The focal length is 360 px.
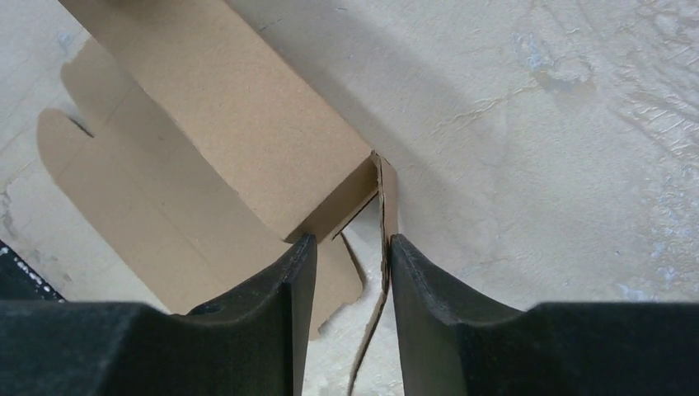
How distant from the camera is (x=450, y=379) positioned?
62 millimetres

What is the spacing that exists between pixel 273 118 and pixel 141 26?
7.0 centimetres

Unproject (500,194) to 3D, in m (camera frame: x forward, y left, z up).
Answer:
(0.211, -0.085, 0.006)

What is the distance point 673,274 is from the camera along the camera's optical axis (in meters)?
0.196

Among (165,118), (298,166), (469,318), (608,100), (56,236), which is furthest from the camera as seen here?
(56,236)

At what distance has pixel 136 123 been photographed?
0.259 m

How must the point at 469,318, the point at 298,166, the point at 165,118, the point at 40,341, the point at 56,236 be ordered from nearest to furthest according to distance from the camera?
the point at 40,341 → the point at 469,318 → the point at 298,166 → the point at 165,118 → the point at 56,236

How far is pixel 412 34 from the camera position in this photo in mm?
211

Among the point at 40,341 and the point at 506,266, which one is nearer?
the point at 40,341

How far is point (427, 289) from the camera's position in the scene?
0.087 meters

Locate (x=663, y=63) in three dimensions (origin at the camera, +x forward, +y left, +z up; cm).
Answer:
(18.5, -16.1, 7.4)

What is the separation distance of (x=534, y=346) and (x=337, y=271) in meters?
0.205

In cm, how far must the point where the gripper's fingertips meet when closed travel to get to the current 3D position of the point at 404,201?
8.3

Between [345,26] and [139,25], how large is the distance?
117 millimetres

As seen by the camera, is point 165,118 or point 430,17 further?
point 165,118

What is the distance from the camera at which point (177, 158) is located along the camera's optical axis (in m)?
0.255

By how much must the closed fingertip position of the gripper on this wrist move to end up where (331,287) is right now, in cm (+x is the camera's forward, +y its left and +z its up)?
(9.0, 1.5, -4.1)

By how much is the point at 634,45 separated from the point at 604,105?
32 millimetres

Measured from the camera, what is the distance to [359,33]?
21.8cm

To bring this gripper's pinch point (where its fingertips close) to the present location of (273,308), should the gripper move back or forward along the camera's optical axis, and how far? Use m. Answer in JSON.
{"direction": "back", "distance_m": 0.074}

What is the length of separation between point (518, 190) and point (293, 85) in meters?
0.144

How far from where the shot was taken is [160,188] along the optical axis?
0.262m

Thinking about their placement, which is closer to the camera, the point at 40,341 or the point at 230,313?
the point at 40,341

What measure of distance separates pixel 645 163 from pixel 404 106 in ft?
0.446

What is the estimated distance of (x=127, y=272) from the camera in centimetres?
28.0

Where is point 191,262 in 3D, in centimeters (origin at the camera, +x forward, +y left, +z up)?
(26.4, 12.2, -4.3)

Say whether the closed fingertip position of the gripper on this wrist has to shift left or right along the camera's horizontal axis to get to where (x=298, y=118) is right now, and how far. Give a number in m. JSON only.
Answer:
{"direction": "left", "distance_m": 0.020}
